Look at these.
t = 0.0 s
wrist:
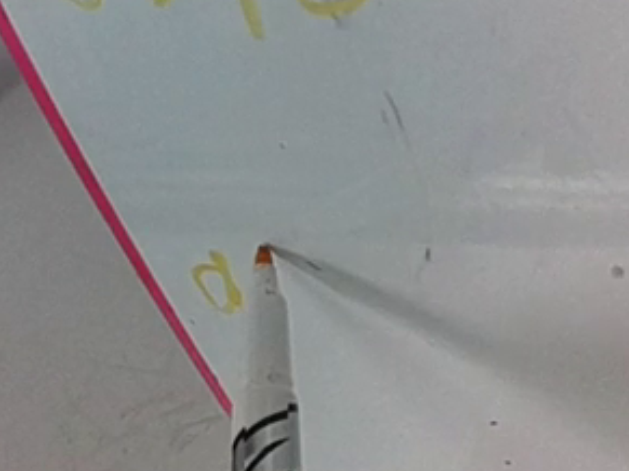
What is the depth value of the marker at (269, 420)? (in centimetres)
11
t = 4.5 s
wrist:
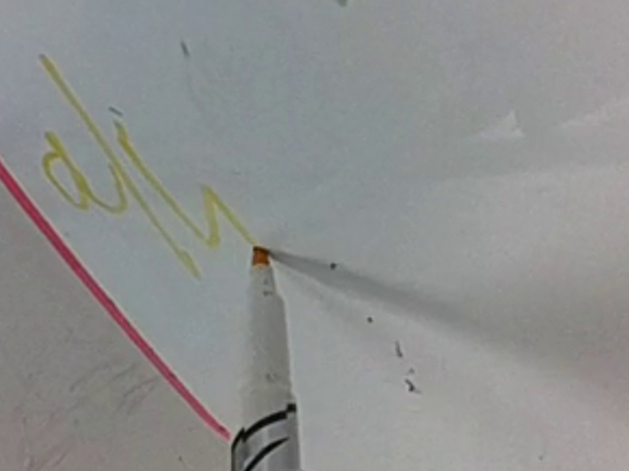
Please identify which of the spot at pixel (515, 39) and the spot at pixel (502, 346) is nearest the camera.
spot at pixel (515, 39)
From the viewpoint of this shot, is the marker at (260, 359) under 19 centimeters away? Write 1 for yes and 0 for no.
1
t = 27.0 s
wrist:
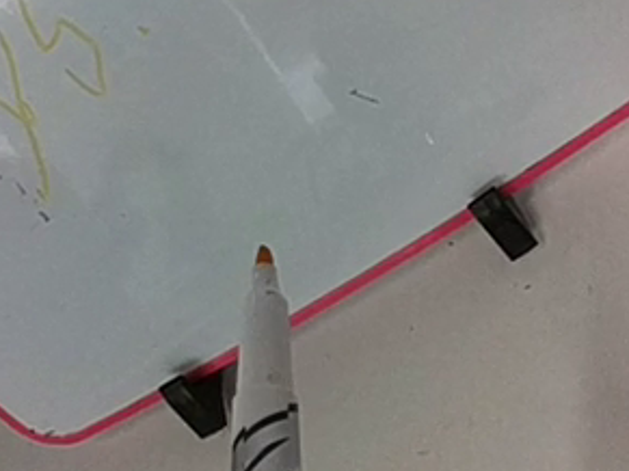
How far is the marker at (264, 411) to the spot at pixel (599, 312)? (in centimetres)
20
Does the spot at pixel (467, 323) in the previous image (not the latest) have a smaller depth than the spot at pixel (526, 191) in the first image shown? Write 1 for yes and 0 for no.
0
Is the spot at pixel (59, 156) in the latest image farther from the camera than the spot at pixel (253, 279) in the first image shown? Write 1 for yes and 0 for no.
1
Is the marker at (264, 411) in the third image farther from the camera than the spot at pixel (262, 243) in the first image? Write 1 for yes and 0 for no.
0
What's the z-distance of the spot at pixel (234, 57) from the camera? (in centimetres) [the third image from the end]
10
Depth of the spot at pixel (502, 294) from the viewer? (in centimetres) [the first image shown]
11
